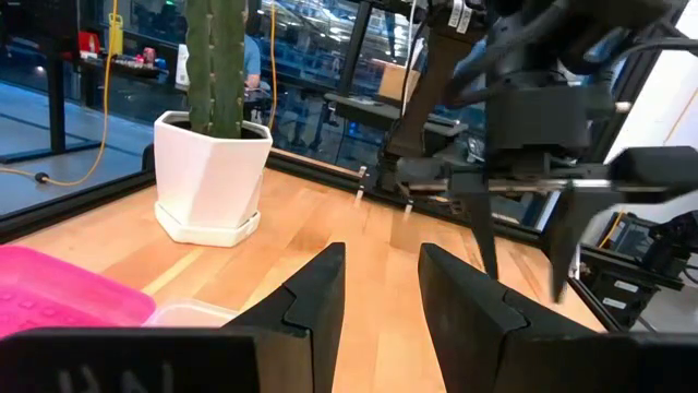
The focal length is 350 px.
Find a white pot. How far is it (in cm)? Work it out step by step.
Location: (209, 168)
Opposite edges: (156, 173), (260, 188)
Size in the image = sqrt((260 - 156)**2 + (188 - 173)**2) = 105 px
Physical size ~ 12.0 cm
Distance = focal length * physical size / size in the image = 350 * 12.0 / 105 = 40.0 cm
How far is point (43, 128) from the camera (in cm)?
307.5
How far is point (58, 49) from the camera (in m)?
2.018
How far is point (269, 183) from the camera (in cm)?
68.9
